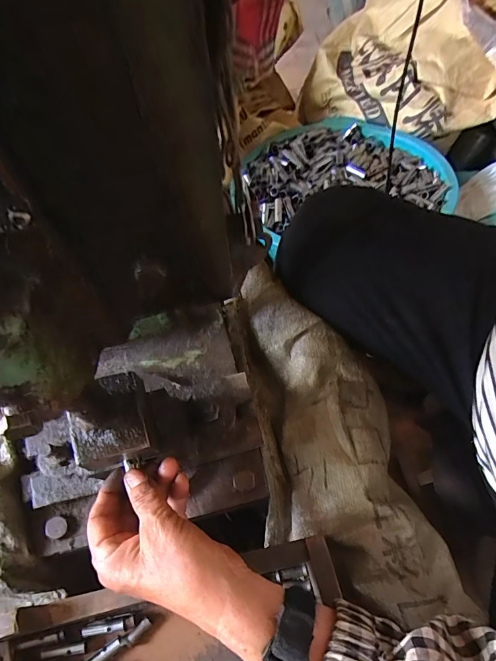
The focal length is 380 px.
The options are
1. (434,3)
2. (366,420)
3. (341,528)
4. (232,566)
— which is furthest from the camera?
(434,3)

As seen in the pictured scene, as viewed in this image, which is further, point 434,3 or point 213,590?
point 434,3

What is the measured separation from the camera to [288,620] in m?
0.181

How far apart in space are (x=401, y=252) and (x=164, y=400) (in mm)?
271

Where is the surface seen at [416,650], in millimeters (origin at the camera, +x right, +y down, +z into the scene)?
(97, 182, 168)

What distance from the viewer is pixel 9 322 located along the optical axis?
133 mm

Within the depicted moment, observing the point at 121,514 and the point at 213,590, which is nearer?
the point at 213,590

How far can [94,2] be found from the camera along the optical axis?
3.89 inches

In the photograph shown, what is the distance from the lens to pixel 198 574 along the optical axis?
0.195 meters

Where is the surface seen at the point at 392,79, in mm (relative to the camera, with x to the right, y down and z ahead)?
(259, -406, 793)

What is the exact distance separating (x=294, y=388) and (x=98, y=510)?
0.219 m

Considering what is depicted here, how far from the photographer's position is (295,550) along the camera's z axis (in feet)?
0.875

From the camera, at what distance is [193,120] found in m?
0.125

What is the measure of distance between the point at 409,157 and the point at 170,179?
2.427 feet

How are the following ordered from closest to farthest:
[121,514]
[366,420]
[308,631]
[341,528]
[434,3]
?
[308,631] → [121,514] → [341,528] → [366,420] → [434,3]

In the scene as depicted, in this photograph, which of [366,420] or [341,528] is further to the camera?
[366,420]

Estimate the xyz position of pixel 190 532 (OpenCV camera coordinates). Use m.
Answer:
(-0.037, 0.133, 0.217)

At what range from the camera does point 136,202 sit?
0.447ft

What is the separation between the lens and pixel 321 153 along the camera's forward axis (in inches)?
30.86

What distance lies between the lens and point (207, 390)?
0.345m

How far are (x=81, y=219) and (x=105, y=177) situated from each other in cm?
1.6

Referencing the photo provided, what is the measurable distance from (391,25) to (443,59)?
19.0 centimetres

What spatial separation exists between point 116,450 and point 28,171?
0.603 ft
